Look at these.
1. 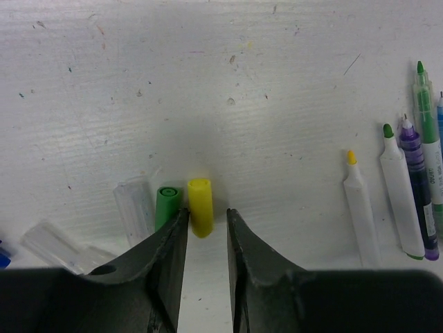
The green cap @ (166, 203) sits 1.0 inches from the gripper's fingertips.
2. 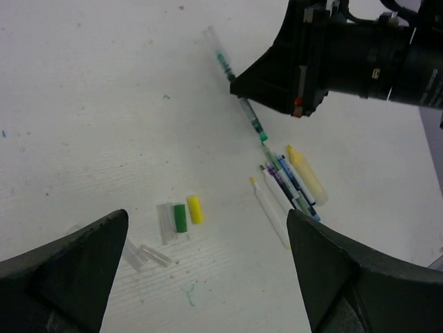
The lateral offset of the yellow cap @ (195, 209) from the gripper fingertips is 1.0 inches to the left.
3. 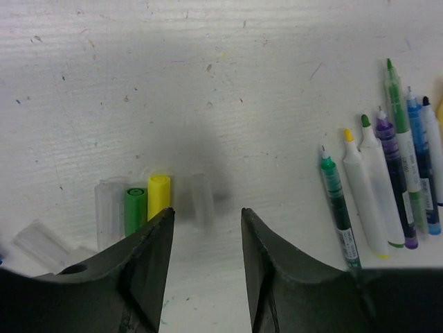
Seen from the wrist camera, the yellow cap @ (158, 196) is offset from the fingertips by 1.1 inches to the left.
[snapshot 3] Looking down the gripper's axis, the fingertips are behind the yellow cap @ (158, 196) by 0.3 inches.
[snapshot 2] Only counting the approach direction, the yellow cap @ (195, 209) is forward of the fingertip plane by 3.6 inches.
